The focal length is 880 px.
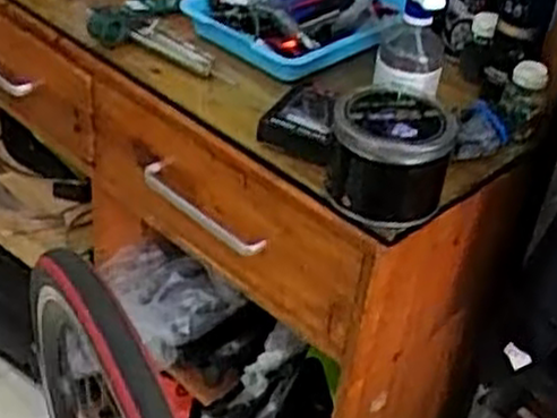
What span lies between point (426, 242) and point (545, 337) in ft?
0.852

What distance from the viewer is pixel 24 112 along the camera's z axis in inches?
53.94

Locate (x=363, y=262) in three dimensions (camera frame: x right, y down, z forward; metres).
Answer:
(0.091, 0.057, 0.938)

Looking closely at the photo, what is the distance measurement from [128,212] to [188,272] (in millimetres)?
182

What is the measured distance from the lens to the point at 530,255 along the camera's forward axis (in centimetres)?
108.5

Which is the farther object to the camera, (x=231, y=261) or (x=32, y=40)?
(x=32, y=40)

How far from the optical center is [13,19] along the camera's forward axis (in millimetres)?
1276

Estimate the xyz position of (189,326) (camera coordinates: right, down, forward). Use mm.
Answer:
(-135, 178, 1331)

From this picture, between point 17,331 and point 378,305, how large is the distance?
0.917 m

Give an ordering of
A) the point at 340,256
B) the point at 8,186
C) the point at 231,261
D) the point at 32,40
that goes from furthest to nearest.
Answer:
the point at 8,186
the point at 32,40
the point at 231,261
the point at 340,256

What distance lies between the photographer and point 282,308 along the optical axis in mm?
1116

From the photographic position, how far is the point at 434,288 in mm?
1121

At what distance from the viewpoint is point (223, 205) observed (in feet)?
3.710

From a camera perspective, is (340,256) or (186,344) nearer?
(340,256)

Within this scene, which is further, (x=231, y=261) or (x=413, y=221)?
(x=231, y=261)

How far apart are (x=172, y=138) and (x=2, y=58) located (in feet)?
1.151

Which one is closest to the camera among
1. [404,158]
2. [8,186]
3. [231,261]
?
[404,158]

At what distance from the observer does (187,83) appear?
3.885 ft

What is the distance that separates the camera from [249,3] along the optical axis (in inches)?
50.69

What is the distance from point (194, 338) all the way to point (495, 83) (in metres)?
0.576

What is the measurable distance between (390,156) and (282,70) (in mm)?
353

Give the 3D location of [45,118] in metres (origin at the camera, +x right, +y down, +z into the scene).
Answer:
(-0.357, -0.139, 1.348)

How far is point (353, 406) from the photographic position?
43.46 inches
